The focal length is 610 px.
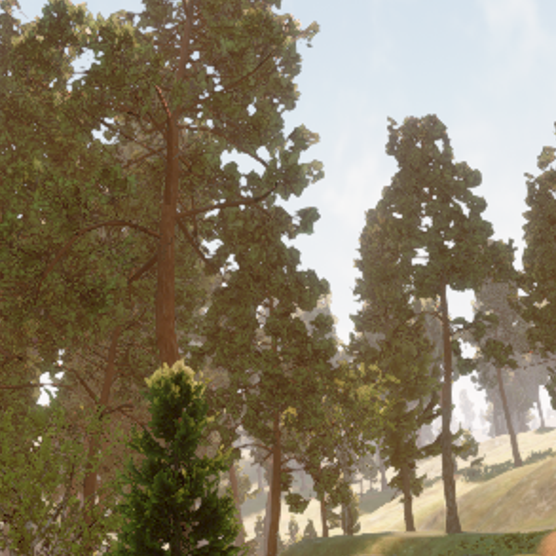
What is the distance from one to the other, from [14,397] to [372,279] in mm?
25547

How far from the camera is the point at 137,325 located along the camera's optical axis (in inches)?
1804

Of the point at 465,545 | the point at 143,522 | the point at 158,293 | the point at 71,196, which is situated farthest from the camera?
the point at 465,545

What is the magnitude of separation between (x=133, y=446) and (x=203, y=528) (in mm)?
2915

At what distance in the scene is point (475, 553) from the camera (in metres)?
34.0

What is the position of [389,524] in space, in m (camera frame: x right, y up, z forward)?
(13.79, -29.19, 75.13)

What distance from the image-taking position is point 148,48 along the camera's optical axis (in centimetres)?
3916

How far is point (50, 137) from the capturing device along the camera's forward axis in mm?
38573

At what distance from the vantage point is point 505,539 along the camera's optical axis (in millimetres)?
33221

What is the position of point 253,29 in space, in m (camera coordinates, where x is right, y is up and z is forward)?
(-1.40, 15.00, 35.36)

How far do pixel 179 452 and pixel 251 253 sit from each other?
2256 cm

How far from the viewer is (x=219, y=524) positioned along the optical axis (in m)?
17.9

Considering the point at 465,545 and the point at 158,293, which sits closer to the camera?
the point at 158,293

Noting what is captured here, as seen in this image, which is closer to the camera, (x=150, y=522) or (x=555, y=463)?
(x=150, y=522)

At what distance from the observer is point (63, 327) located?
35497mm

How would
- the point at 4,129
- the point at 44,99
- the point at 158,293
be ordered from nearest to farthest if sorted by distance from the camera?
the point at 158,293, the point at 4,129, the point at 44,99

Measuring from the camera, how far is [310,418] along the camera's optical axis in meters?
35.5

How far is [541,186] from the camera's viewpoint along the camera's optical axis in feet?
138

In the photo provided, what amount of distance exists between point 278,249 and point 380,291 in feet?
71.0

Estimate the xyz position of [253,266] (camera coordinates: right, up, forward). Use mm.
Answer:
(-1471, 954, 40357)

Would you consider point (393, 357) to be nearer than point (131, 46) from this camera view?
No

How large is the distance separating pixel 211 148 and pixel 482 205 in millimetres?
19482

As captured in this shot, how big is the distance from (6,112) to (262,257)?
17497 mm
